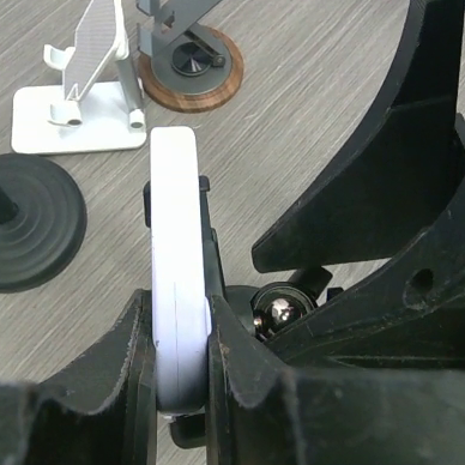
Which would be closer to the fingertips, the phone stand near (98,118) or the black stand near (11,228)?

the black stand

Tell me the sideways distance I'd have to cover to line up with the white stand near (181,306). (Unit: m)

right 0.001 m

